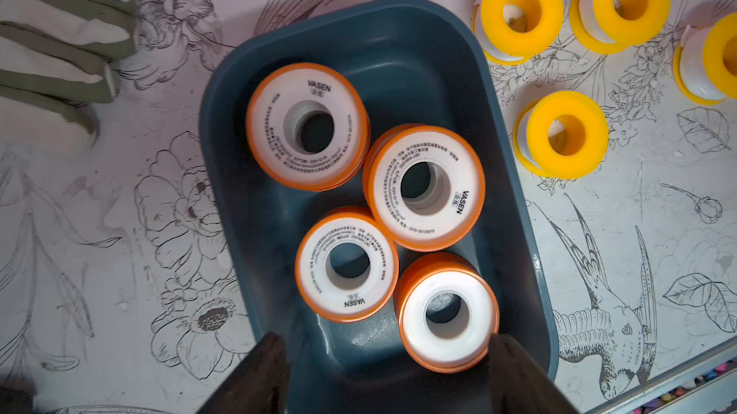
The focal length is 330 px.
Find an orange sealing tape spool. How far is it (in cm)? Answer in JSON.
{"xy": [305, 90], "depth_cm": 20.0}
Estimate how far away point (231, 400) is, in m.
0.069
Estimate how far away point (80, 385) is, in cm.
24.8
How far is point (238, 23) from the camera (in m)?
0.249
